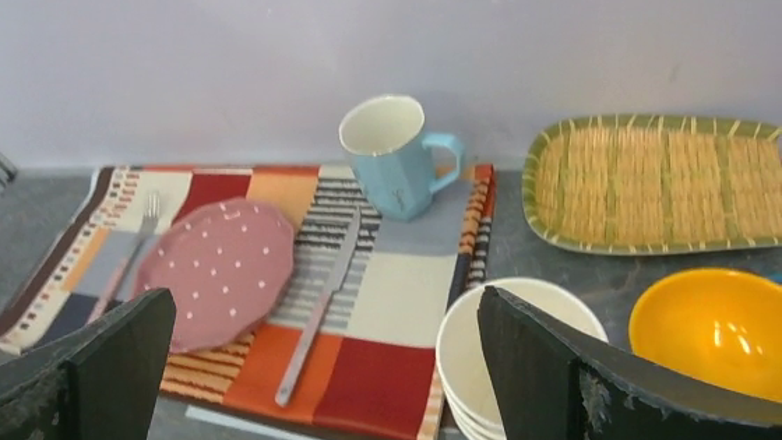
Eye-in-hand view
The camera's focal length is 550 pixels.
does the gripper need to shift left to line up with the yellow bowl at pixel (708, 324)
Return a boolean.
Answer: False
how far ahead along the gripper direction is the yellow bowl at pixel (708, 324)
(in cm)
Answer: That'd be 11.1 centimeters.
